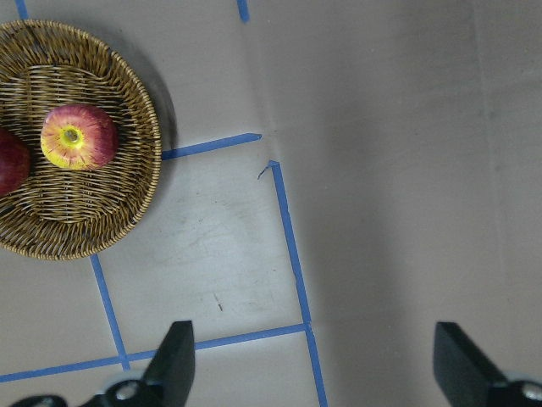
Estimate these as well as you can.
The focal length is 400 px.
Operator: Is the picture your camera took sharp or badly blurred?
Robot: Fairly sharp
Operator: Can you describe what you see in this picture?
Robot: A brown wicker basket holding reddish apples sits on a grey surface marked with strips of blue tape, with dark gripper fingers at the bottom edge.
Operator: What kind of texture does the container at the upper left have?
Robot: It has a woven, wicker-like texture.
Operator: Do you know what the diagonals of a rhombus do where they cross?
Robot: They bisect each other at right angles.
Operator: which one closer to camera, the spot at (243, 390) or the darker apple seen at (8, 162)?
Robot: the darker apple seen at (8, 162)
